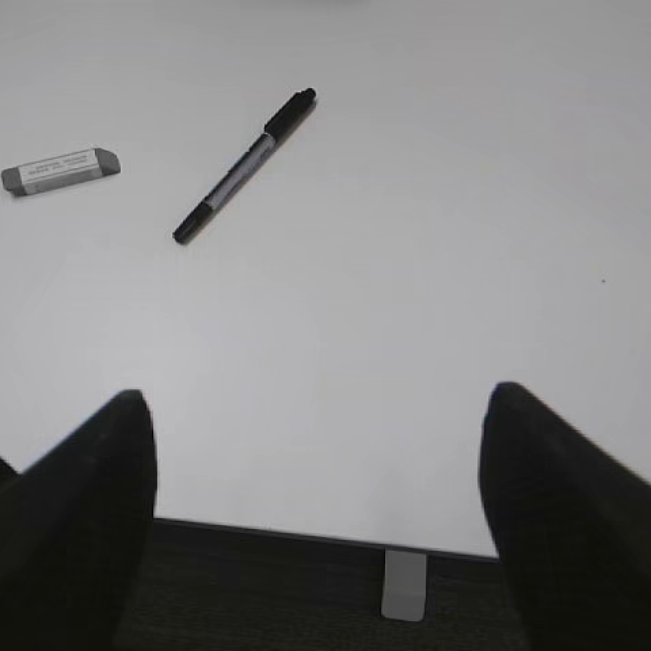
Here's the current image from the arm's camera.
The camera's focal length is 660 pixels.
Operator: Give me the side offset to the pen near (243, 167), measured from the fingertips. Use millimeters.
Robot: Left by 42 mm
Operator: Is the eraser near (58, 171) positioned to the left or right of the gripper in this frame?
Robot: Left
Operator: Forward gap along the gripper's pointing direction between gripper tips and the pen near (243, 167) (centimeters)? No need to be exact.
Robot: 30 cm
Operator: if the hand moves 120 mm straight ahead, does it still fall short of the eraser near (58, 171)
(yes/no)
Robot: Yes
